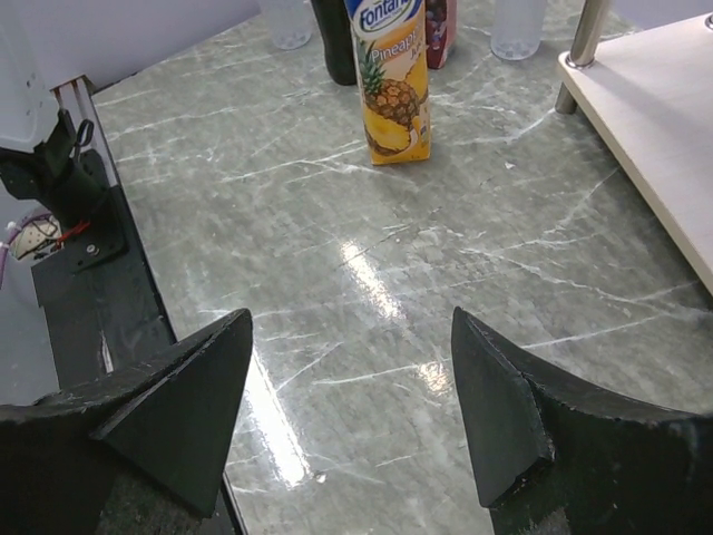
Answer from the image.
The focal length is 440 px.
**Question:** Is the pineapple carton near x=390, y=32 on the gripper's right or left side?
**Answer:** right

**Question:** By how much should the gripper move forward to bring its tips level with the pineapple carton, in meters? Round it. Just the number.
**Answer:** 0.32

